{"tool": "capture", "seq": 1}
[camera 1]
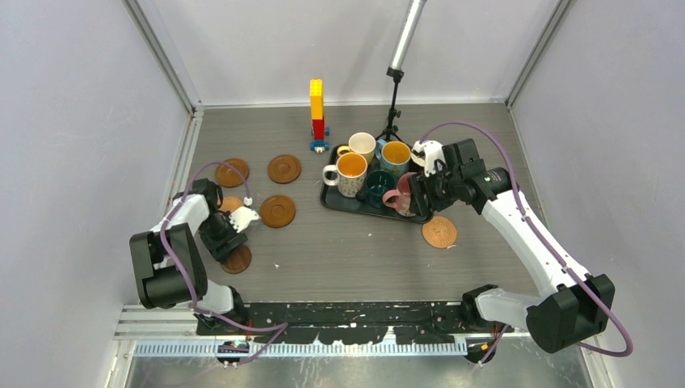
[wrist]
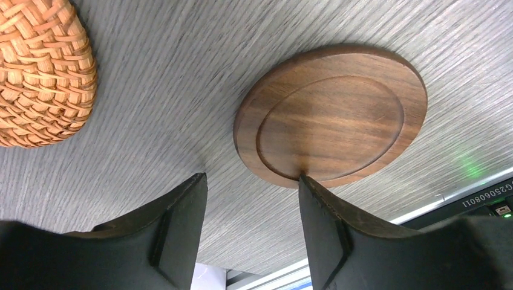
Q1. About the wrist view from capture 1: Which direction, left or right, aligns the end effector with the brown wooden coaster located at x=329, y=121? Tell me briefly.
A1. It's right for the brown wooden coaster located at x=329, y=121.

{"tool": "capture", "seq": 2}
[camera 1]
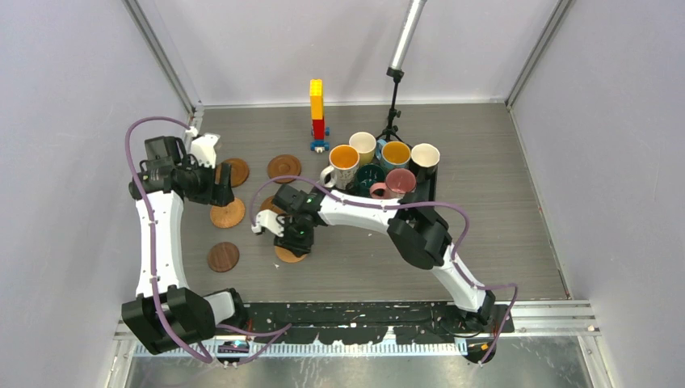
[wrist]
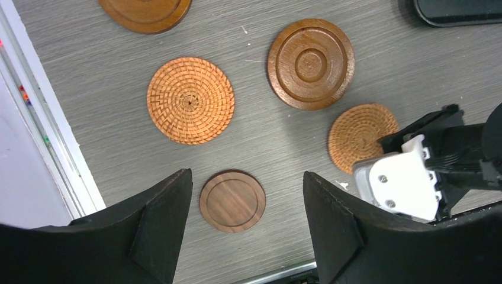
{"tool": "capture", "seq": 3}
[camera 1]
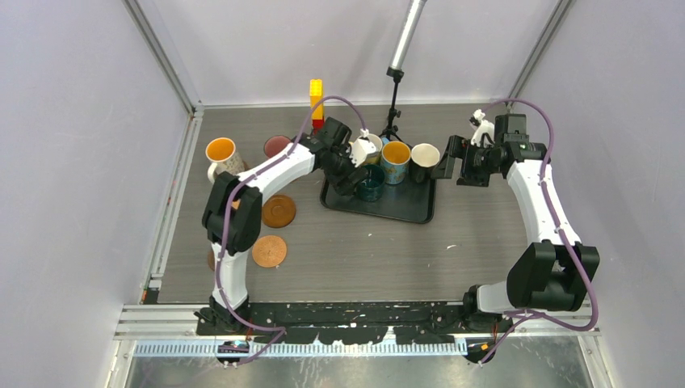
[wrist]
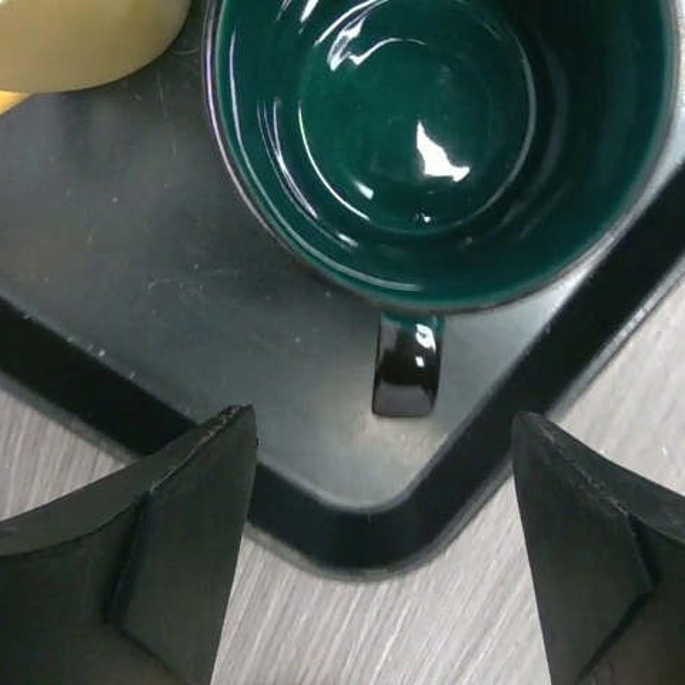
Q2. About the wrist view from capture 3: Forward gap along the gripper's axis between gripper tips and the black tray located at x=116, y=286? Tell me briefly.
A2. Close to 66 mm.

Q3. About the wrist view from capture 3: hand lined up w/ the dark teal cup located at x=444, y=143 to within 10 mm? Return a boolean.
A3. False

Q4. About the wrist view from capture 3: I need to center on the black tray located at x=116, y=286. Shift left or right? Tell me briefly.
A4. Left, no doubt.

